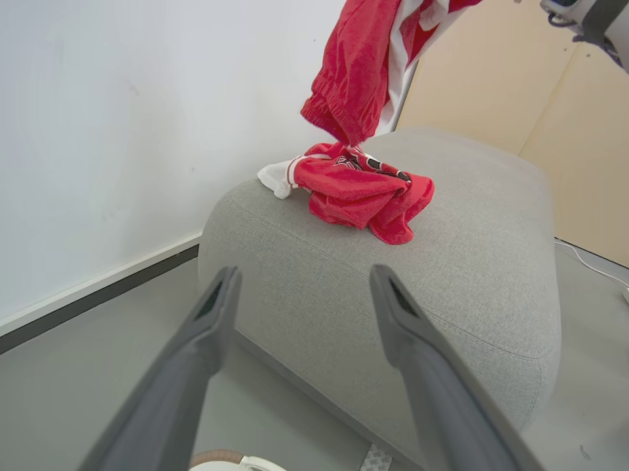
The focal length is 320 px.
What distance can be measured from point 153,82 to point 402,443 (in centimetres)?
72.8

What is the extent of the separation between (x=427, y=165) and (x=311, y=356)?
494 mm

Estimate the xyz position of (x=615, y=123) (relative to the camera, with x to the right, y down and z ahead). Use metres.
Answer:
(1.225, -0.458, 1.317)

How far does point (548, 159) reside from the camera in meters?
1.48

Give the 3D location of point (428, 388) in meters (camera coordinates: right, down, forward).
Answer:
(0.024, 0.032, 0.066)

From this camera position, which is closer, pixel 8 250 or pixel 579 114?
pixel 8 250

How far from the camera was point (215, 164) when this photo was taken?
0.79m

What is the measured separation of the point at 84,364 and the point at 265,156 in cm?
68.0

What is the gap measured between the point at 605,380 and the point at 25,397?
130.8 cm

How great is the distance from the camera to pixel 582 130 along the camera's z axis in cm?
138.4

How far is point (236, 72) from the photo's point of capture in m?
0.72

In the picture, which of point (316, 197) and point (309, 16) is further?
point (309, 16)

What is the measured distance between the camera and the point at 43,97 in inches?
17.31

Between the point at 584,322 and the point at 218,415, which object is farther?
the point at 584,322

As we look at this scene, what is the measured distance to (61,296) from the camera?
0.58m

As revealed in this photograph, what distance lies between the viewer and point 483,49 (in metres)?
1.47

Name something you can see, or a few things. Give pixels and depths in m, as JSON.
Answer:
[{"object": "red clothing", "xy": [366, 193], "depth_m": 0.425}, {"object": "grey seat", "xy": [467, 274], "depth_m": 0.435}]

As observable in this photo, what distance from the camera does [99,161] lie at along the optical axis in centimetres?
54.8
